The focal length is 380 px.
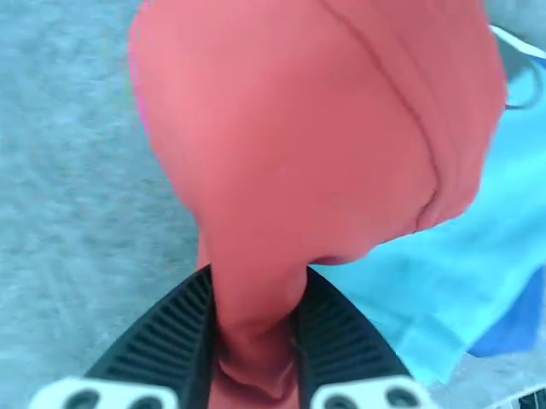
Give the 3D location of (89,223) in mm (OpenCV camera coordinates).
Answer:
(-118, 11, 236)

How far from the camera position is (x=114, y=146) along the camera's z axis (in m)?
0.231

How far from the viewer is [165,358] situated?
0.086 m

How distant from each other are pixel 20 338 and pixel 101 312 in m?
0.052

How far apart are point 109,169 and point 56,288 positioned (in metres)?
0.081

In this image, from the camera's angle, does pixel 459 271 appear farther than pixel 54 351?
No

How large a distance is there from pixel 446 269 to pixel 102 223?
200 mm

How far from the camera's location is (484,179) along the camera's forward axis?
7.63 inches

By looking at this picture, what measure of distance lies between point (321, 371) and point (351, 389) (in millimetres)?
11

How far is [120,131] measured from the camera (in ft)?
0.754

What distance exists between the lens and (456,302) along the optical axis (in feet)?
0.642

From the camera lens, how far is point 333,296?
11.0 cm

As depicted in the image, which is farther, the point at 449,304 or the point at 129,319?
the point at 129,319

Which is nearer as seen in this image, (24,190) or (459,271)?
(459,271)

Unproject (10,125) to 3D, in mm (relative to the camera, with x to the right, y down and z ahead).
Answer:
(-155, -46, 221)

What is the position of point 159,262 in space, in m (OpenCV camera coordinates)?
(-0.078, 0.037, 0.246)

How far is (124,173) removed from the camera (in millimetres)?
234

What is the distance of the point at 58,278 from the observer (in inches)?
9.39

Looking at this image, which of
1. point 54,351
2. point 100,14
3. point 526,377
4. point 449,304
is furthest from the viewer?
point 526,377

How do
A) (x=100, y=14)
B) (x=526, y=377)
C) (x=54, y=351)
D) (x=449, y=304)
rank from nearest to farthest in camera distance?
(x=449, y=304) < (x=100, y=14) < (x=54, y=351) < (x=526, y=377)

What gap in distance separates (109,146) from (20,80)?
5.9 cm

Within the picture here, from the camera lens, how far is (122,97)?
0.227 m

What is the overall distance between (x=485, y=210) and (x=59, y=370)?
0.270 m
